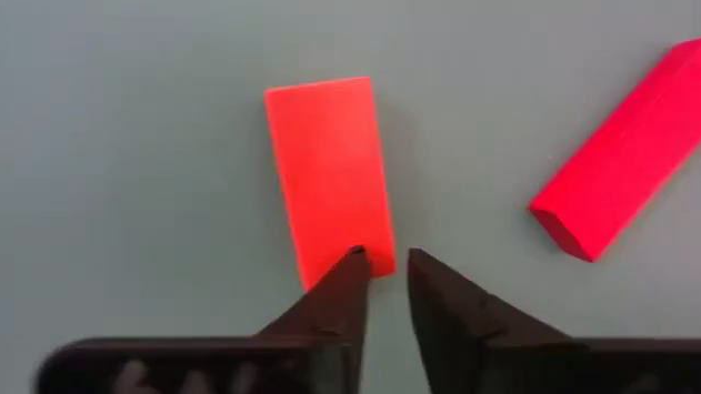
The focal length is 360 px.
How much distance separates the camera from the orange-red block @ (331, 175)? I need it in centimeters. No need to be exact. Reply in plain English.
Answer:
11 cm from the camera.
Give me the range from the camera to the spot at (593, 138). I need it in centimeters. No need to be exact. Reply in plain English.
Answer:
It's about 14 cm away.
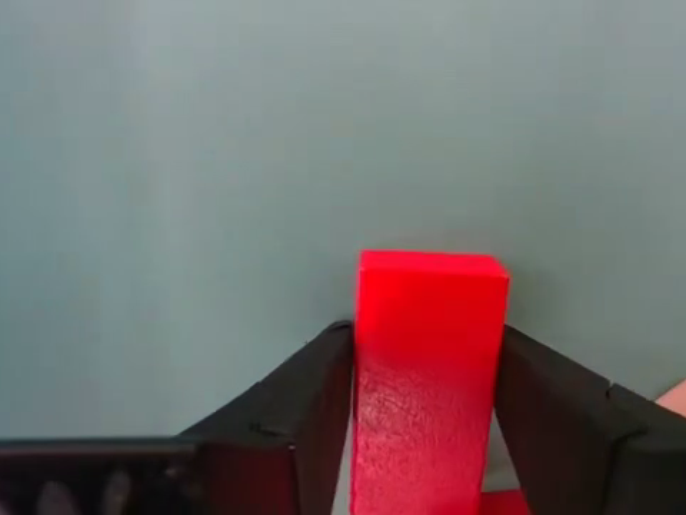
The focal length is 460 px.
How much distance separates the camera from the bright red rectangular block @ (429, 375)? I need it in centimeters. No need to be exact. Reply in plain English.
Answer:
9 cm from the camera.
Give me the range from the camera to the spot at (262, 275). I need it in centimeters. No need to be exact. Reply in plain English.
Answer:
It's about 11 cm away.
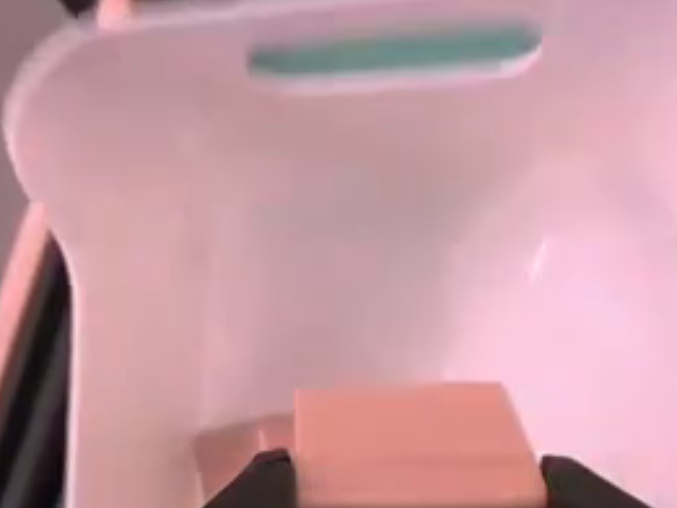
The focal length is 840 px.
How much distance separates the camera from the spot at (618, 68)? I need it in centimeters. No need to be exact. Reply in plain English.
Answer:
16 cm from the camera.
Give me the range from the camera to the spot at (226, 291). I need it in centimeters. No need to be exact. Reply in plain English.
Answer:
It's about 23 cm away.
